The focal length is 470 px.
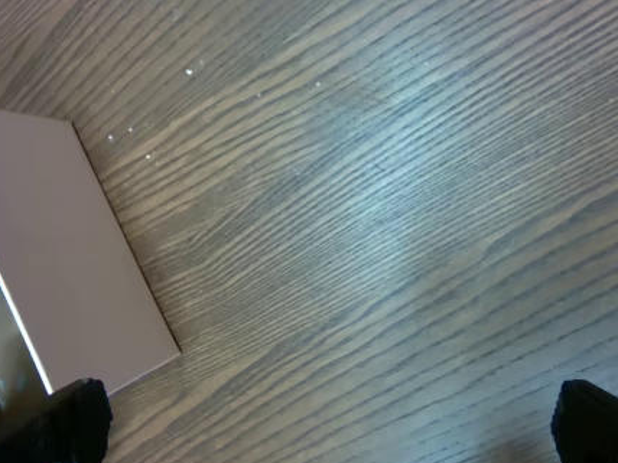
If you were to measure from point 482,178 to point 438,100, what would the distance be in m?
0.05

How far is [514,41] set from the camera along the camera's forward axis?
0.25 meters

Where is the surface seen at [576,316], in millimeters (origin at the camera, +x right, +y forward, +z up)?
(145, 247, -46)

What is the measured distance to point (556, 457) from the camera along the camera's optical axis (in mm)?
256

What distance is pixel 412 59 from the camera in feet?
0.86

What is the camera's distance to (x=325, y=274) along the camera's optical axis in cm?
29.1

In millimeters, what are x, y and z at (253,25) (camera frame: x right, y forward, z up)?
(-34, 292, 128)

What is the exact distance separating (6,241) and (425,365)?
0.24m

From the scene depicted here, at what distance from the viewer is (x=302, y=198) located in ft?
0.96

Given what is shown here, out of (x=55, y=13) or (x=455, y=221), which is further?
(x=55, y=13)

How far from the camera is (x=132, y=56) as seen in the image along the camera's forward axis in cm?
32.1

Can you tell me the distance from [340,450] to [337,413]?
25 millimetres

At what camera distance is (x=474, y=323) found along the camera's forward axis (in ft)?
0.87

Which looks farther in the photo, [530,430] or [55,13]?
[55,13]

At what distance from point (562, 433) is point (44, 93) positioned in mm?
382

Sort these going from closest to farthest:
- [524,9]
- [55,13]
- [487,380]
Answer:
[524,9] < [487,380] < [55,13]

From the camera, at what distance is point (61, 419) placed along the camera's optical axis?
8.1 cm

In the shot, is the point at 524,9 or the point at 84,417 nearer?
the point at 84,417

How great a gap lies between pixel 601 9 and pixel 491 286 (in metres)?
0.15

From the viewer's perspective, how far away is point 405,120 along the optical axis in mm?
268

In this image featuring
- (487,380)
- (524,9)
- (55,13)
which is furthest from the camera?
(55,13)

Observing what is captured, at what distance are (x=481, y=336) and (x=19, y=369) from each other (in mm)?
353

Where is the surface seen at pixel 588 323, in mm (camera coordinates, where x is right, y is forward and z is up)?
(151, 246, -50)
